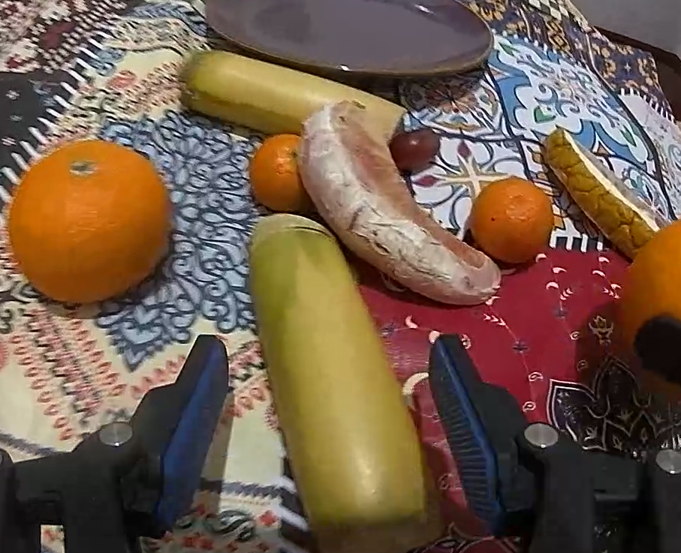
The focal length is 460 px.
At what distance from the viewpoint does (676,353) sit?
0.346 ft

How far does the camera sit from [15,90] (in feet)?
0.639

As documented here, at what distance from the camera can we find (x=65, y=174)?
0.133 metres

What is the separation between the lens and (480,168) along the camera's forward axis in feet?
0.736

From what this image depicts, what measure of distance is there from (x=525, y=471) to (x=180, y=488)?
61 mm

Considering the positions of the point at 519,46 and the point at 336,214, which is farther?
the point at 519,46

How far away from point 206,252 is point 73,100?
12.4 centimetres

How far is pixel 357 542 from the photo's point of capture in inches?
4.04

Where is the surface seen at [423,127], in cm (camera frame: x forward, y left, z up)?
(22.1, -4.2, 7.4)

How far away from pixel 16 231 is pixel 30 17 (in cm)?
22.1

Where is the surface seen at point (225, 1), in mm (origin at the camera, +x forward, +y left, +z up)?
(268, 79, 186)

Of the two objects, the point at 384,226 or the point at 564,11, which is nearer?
the point at 384,226

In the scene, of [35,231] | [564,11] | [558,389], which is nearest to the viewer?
[35,231]

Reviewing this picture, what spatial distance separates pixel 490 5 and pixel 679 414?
345mm

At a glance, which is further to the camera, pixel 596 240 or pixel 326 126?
pixel 596 240

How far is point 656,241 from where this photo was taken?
0.415 feet

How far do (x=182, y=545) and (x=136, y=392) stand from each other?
0.169 ft

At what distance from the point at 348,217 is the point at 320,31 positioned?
0.583 feet

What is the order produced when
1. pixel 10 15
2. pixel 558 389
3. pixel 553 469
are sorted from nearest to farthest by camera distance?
pixel 553 469
pixel 558 389
pixel 10 15

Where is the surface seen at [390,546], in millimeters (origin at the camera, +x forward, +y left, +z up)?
(102, -13, -69)

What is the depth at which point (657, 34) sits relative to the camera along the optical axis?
1609mm

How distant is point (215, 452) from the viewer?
0.432 ft

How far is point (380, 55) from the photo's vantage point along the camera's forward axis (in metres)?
0.264
